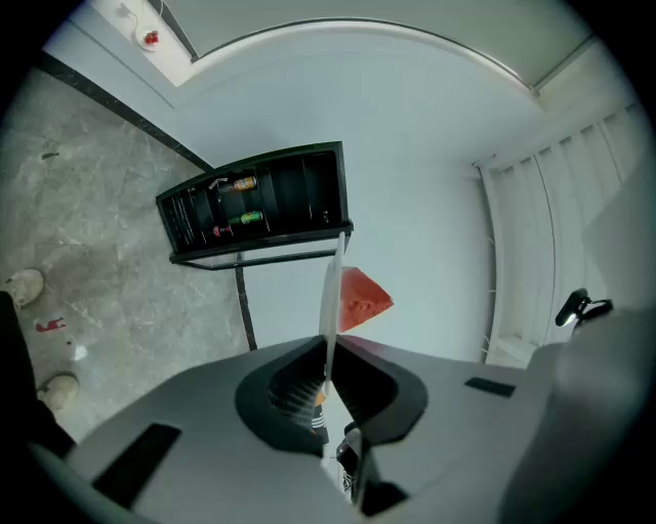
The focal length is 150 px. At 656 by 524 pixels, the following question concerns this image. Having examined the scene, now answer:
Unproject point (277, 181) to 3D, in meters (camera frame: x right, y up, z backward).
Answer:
(-0.297, 0.459, -0.805)

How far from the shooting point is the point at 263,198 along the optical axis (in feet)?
2.750

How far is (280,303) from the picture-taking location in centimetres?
129.0

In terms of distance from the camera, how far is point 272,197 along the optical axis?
0.837m

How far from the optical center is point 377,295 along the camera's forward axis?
152 millimetres

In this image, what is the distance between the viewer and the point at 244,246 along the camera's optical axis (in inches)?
26.24

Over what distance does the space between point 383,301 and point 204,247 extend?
2.948 ft

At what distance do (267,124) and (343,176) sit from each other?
2.156 ft

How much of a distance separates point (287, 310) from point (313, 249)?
64.4 cm

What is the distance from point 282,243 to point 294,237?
2.44 inches

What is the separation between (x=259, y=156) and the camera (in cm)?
55.0

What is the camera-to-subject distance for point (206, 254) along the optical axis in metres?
0.663

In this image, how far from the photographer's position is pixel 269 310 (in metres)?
1.300

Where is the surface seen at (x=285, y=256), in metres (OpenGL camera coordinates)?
(-0.289, 0.034, -1.002)

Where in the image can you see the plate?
(331, 293)

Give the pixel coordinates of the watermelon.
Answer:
(362, 297)
